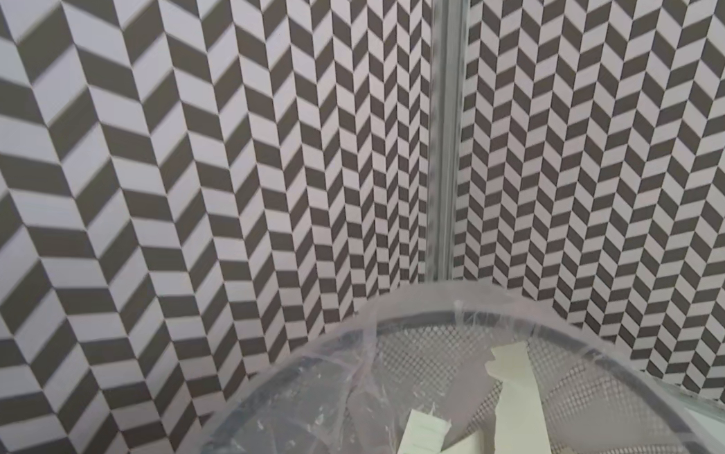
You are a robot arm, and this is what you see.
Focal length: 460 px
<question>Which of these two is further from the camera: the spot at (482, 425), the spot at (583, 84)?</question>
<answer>spot at (583, 84)</answer>
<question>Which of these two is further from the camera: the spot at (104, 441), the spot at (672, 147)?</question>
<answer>spot at (672, 147)</answer>
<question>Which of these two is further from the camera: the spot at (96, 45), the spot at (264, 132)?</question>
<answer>spot at (264, 132)</answer>
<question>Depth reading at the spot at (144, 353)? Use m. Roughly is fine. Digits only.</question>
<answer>0.36</answer>
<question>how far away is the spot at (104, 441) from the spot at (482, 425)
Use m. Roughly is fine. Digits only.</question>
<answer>0.26</answer>
